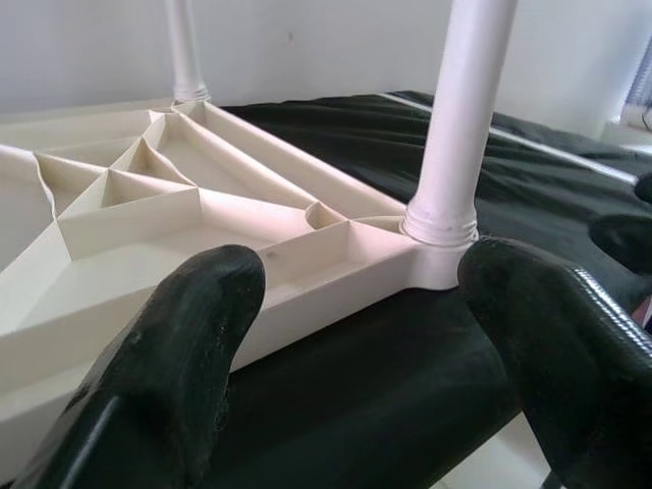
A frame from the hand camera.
point-to-point distance the surface at 460,169–the surface at 274,216 ... 13.5 cm
the surface at 274,216 depth (from camera) ... 30.8 cm
depth at the surface at 366,73 ... 80.2 cm
the surface at 460,169 z-depth ... 25.4 cm
measured depth of the surface at 374,433 ... 19.1 cm
estimated 3D distance, the surface at 386,362 to the surface at 154,160 ... 28.8 cm
